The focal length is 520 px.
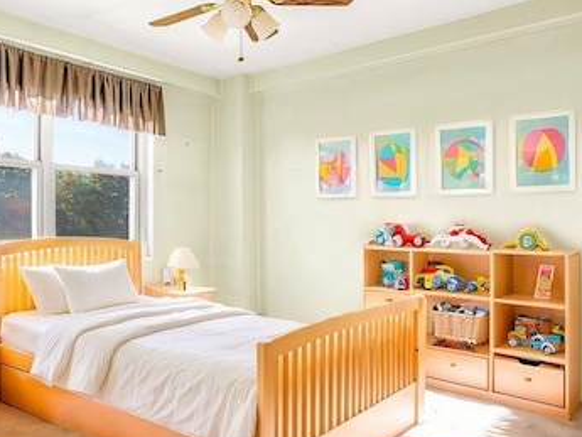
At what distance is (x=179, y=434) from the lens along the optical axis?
7.88 ft

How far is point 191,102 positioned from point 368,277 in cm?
247

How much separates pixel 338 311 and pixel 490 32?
8.27 feet

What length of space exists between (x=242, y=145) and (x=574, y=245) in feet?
9.87

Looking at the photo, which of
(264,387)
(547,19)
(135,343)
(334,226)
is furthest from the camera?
(334,226)

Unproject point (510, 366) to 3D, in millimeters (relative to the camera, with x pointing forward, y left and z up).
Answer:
(3405, -1448, -982)

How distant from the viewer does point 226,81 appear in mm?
5247

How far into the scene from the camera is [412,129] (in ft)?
13.6

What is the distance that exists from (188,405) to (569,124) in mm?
2957

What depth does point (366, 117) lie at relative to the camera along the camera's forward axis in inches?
174

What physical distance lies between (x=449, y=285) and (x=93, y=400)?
248 centimetres

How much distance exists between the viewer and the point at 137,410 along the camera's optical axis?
252 centimetres

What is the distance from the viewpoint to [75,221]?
4.22m

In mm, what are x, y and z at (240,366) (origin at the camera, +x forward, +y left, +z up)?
(2284, 225, -660)

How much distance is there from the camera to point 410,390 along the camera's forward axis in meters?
3.06

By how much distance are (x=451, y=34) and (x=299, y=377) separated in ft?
9.37

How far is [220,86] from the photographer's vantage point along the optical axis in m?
5.29

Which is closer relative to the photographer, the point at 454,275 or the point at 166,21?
the point at 166,21

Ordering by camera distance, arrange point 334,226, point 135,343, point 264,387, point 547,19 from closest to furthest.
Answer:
point 264,387
point 135,343
point 547,19
point 334,226

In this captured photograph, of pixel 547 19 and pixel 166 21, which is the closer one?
pixel 166 21

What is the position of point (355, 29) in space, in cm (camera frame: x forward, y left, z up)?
(398, -49, 145)

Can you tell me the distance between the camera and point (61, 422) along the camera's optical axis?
301 cm

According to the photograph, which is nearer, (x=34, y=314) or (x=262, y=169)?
(x=34, y=314)
